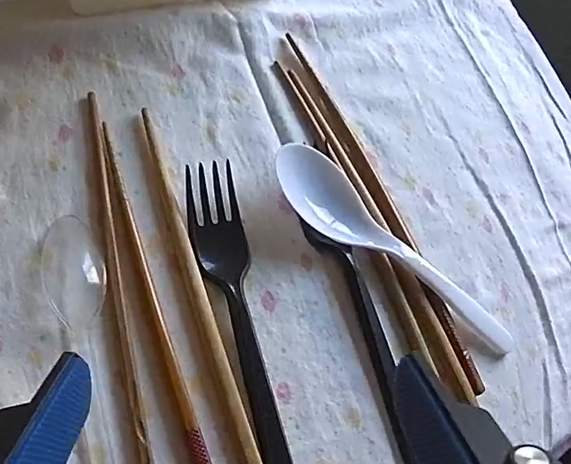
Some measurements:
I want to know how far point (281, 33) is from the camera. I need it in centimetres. 27.4 centimetres
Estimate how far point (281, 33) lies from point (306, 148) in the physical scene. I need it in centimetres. 9.2 centimetres
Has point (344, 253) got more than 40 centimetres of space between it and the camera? no
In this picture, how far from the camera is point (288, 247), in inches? 9.0 inches
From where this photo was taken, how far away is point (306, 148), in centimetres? 22.8 centimetres
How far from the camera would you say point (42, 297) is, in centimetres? 18.5 centimetres
